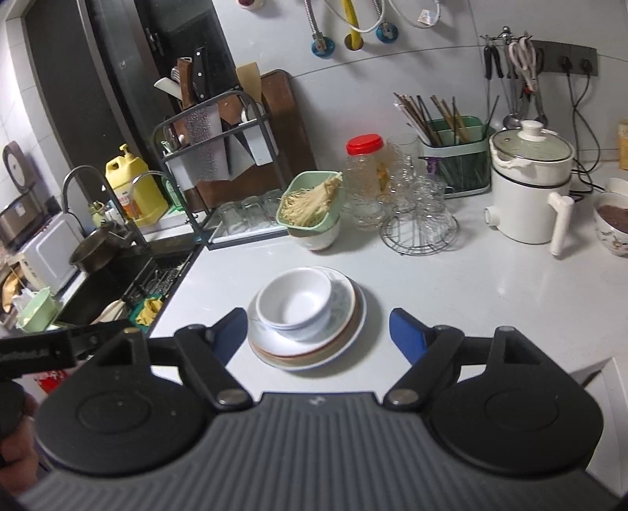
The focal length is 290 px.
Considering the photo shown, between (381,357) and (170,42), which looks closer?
(381,357)

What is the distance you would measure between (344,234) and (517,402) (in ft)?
2.05

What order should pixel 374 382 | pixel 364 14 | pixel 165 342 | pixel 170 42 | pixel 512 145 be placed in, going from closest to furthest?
pixel 165 342
pixel 374 382
pixel 512 145
pixel 364 14
pixel 170 42

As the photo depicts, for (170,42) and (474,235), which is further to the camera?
(170,42)

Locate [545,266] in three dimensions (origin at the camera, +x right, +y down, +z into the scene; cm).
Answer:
(41.1, 4.6, 40.8)

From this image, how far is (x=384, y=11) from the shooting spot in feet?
1.60

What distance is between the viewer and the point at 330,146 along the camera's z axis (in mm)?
741

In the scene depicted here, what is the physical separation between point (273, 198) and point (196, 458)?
28.97 inches

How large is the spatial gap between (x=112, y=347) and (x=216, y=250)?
738mm

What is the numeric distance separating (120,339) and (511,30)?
861 mm

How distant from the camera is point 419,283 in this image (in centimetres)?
48.6

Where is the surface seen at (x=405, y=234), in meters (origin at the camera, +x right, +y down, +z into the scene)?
(0.184, -0.015, 0.601)

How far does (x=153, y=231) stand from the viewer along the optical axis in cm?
105.3

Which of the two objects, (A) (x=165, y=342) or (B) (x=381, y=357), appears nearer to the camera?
(A) (x=165, y=342)

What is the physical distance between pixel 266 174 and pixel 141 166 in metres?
0.59

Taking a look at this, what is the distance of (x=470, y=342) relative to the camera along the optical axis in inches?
3.20

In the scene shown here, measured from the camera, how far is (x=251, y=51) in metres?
0.61

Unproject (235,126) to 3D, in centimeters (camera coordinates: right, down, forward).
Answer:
(-18.8, -25.9, 60.5)

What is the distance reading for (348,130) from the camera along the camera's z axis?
2.322ft

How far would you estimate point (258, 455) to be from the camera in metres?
0.04

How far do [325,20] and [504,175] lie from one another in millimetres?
523

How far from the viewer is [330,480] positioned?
3.5cm

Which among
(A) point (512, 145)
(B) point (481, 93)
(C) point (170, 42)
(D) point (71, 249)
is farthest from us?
(D) point (71, 249)
